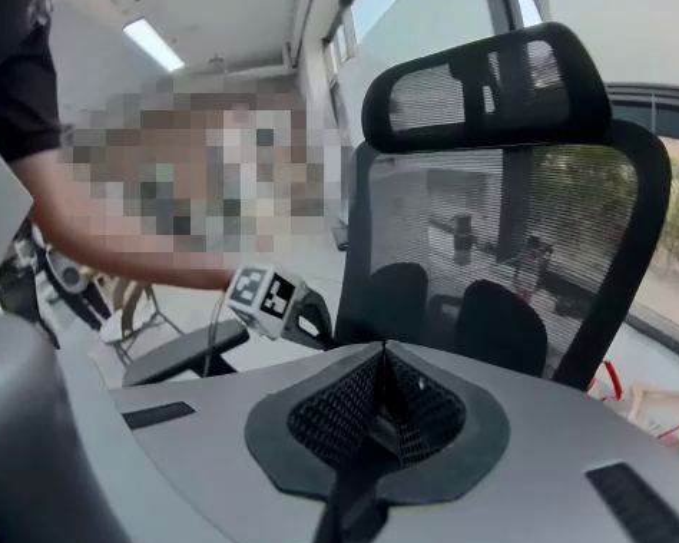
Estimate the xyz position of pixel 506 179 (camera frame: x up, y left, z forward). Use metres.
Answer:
(0.116, -0.216, 0.213)

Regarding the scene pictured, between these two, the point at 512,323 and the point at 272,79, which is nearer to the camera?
the point at 512,323

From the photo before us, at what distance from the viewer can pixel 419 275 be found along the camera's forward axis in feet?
1.104

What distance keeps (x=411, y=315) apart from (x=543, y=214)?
0.252 metres

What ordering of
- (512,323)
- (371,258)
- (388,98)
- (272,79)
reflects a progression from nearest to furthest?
(512,323) → (388,98) → (371,258) → (272,79)

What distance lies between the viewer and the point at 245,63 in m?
2.497

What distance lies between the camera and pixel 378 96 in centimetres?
28.2

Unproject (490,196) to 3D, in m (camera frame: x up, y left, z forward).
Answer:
(0.097, -0.202, 0.234)

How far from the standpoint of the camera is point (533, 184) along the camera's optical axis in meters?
0.186

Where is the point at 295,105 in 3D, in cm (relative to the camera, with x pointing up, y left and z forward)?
(262.9, 81.5, 291.3)

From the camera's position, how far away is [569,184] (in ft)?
0.497

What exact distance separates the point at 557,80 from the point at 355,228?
1.335 feet

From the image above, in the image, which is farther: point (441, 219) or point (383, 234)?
point (383, 234)

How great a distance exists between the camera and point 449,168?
0.895 ft

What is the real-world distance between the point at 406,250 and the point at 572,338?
10.87 inches

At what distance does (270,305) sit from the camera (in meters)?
0.295

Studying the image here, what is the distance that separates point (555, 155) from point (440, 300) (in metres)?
0.259

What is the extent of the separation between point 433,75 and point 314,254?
7.155 feet

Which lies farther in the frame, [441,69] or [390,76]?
[390,76]

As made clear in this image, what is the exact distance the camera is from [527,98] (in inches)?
5.60

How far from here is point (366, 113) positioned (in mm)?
296

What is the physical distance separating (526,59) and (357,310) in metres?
0.488

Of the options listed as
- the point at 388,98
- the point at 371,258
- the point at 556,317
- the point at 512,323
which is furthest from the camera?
the point at 371,258
